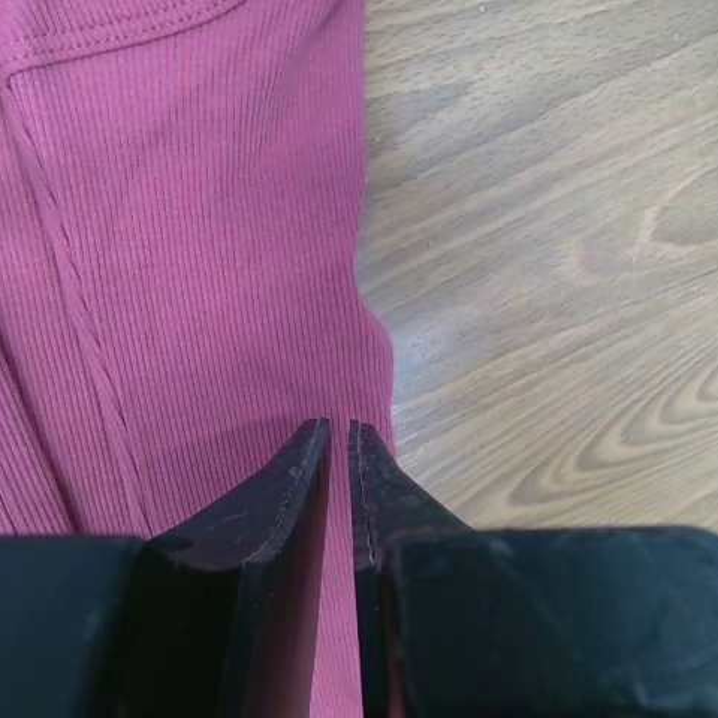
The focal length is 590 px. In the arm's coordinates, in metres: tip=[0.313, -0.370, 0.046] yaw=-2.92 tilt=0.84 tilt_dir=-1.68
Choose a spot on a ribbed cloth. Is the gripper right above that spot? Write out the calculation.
Ribbed cloth: at (123, 183)
Spot straight below the gripper: (318, 417)
Error right in the picture: about -0.049 m
Error up in the picture: about 0.062 m
Picture right, in the arm's axes = (cos(yaw), sin(yaw)) = (cos(-2.92), sin(-2.92)) = (-0.976, -0.220)
Picture up, in the arm's axes = (-sin(yaw), cos(yaw)) = (0.220, -0.976)
Move = error right * picture right + error up * picture up = -0.049 * (-0.976, -0.220) + 0.062 * (0.220, -0.976) = (0.061, -0.050) m
Target = tip + move = (0.313, -0.370) + (0.061, -0.050) = (0.374, -0.420) m
Length of the move = sqrt(0.061^2 + (-0.050)^2) = 0.079 m
Lined up (within 0.02 m)? 0.079 >= 0.02, so no
